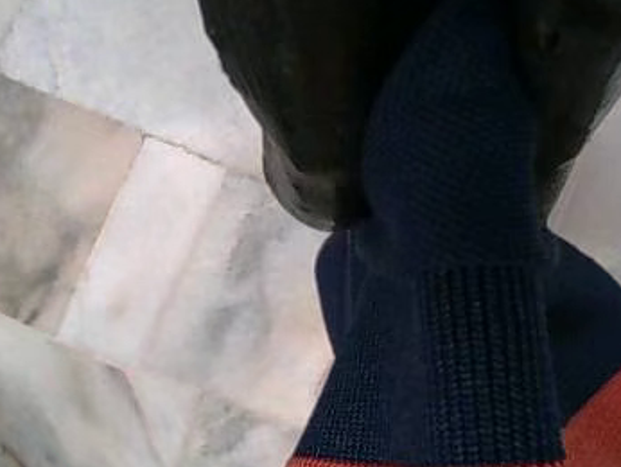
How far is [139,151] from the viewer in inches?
33.01

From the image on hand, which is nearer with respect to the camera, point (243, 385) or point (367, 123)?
point (367, 123)

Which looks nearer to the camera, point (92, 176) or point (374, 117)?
point (374, 117)

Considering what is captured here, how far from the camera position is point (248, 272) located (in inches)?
32.29

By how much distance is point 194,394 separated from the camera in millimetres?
863

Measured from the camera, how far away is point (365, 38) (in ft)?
0.20

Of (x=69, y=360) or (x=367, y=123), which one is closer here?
(x=367, y=123)

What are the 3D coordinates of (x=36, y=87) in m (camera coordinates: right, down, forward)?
(-0.319, -0.171, 0.867)

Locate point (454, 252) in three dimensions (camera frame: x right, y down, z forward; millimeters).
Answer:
(12, 2, 59)

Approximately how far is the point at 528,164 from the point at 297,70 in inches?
0.84

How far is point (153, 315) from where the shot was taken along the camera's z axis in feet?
2.83

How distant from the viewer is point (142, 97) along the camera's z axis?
828 millimetres

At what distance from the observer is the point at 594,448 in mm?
99

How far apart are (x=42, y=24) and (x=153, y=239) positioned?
0.913ft

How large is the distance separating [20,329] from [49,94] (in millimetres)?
296

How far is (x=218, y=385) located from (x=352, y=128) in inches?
32.13

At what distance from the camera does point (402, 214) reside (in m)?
0.06

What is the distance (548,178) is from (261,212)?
73.6 cm

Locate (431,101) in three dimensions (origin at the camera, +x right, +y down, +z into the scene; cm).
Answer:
(1.0, -1.1, 5.8)

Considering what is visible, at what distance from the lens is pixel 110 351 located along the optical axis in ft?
2.91

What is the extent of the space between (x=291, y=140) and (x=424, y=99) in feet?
0.05
